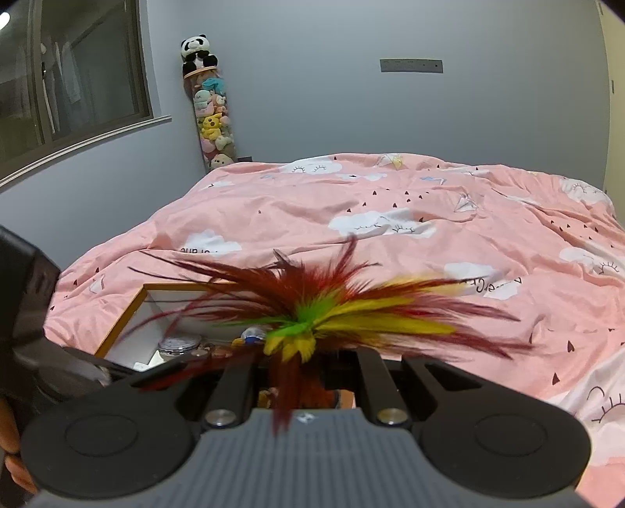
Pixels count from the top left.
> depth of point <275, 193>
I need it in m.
0.70
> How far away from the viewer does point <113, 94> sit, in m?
1.39
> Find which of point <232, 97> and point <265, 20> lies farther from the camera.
point <232, 97>
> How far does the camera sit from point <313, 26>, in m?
1.57
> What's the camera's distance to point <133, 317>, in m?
0.36
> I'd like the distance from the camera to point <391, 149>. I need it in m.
1.92
